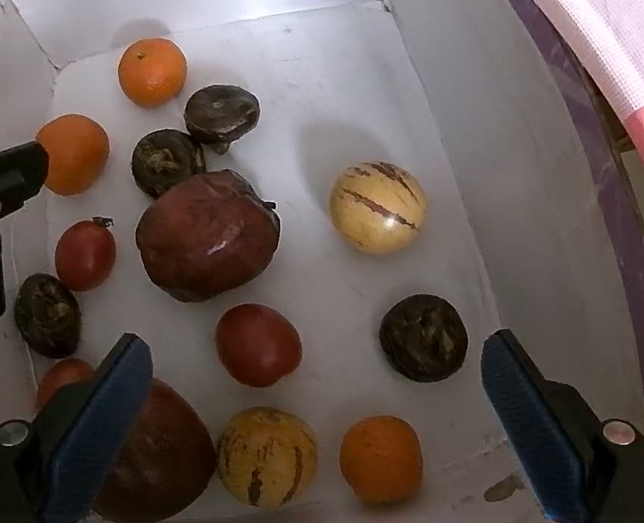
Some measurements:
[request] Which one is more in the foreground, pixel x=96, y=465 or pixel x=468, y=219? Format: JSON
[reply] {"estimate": "pixel x=96, y=465"}
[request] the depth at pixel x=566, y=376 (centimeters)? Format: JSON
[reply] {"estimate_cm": 16.9}
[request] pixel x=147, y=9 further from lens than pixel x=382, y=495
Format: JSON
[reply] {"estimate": true}
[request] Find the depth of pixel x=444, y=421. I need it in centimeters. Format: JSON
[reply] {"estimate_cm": 21.1}
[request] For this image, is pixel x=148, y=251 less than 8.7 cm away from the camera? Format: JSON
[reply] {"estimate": false}
